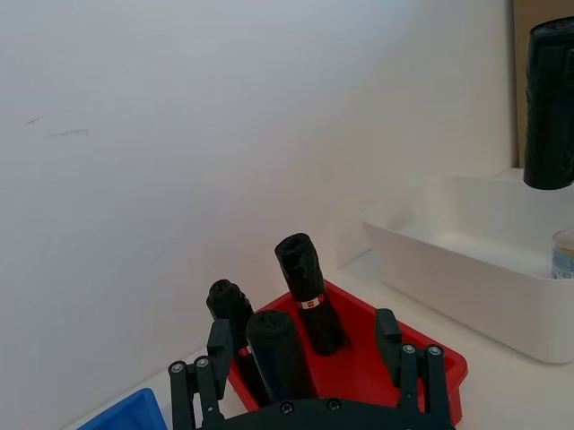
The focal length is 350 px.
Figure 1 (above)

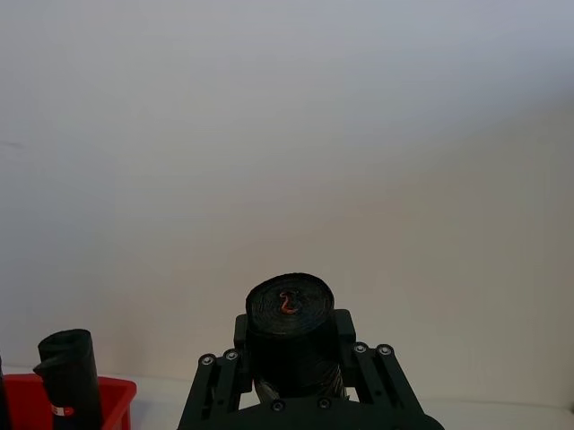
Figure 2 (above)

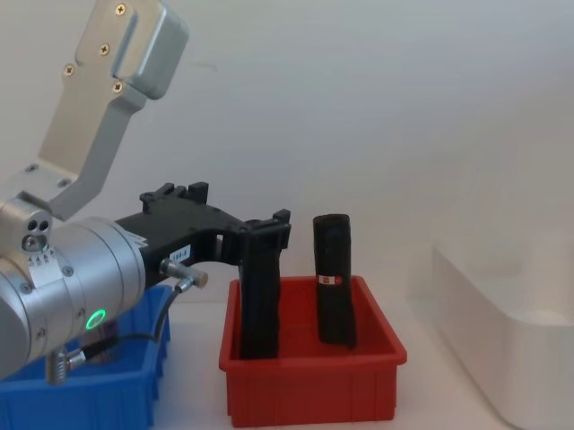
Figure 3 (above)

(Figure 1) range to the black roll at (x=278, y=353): 27.2 centimeters
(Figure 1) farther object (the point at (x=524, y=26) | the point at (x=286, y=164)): the point at (x=524, y=26)
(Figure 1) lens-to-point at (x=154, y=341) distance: 50.3 centimeters
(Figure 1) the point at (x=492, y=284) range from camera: 35.8 centimeters
